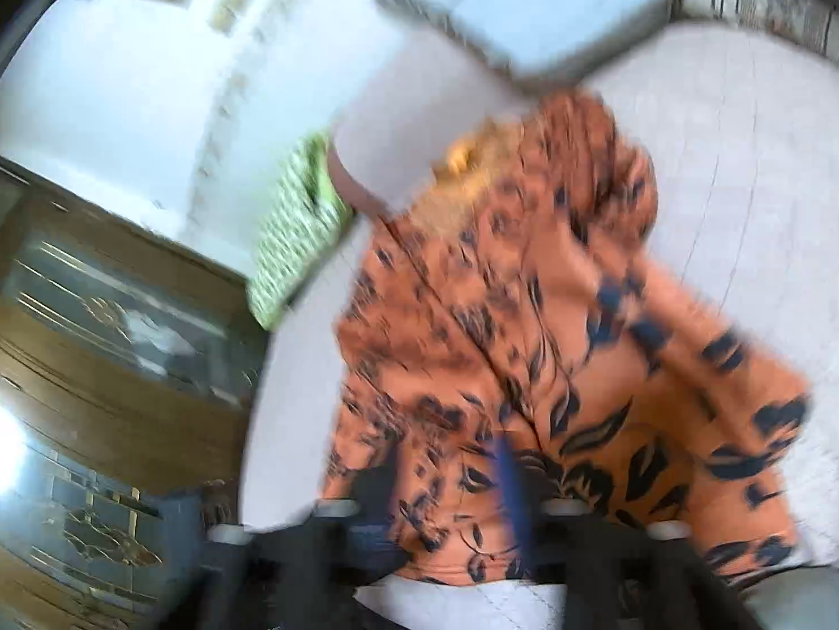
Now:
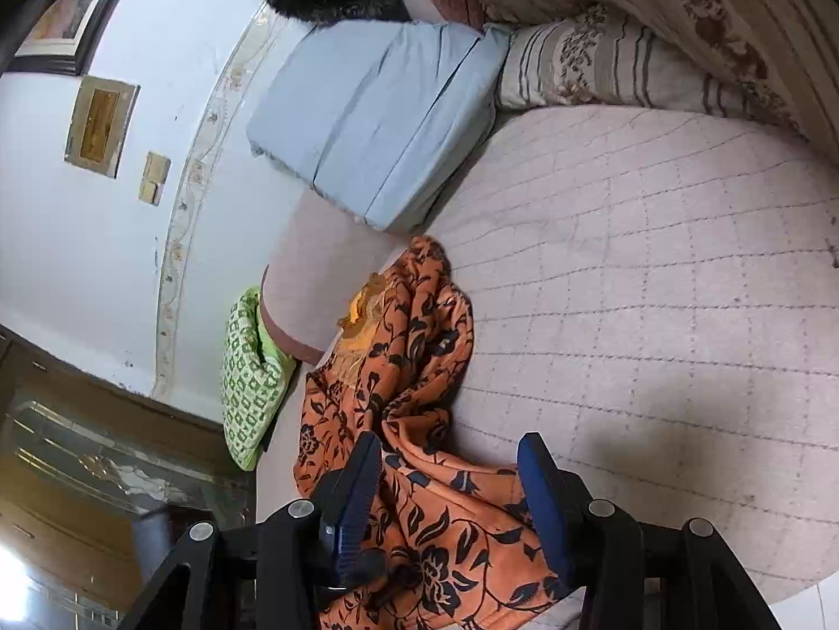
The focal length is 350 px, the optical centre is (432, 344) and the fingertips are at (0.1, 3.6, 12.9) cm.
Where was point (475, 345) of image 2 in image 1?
[661, 212]
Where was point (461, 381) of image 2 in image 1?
[636, 246]
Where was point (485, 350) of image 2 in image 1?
[677, 219]
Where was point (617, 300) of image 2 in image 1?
out of view
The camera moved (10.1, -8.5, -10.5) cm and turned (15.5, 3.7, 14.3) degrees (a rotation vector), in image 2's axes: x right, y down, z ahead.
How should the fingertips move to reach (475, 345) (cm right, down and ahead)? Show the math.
In image 1: (661, 212)
Lens distortion: too large to triangulate
Depth by eye ≈ 36.3 cm
Right of the camera ≈ 4.6 cm
Down from the camera ≈ 0.2 cm
Offset = (right, down, depth) - fingertips = (4.6, 0.2, 36.3) - (0.1, 3.6, 12.9) = (4.5, -3.4, 23.4) cm
Would closing now pinch that exact spot? no
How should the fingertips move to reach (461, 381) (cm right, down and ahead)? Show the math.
In image 1: (636, 246)
Lens distortion: too large to triangulate
Depth by eye ≈ 36.4 cm
Right of the camera = (x - centre x) · depth / focal length = (461 - 432) · 36.4 / 350 = 3.0 cm
Down from the camera = (y - centre y) · depth / focal length = (381 - 344) · 36.4 / 350 = 3.8 cm
Offset = (right, down, depth) - fingertips = (3.0, 3.8, 36.4) - (0.1, 3.6, 12.9) = (2.9, 0.2, 23.5) cm
Would closing now pinch that exact spot? no
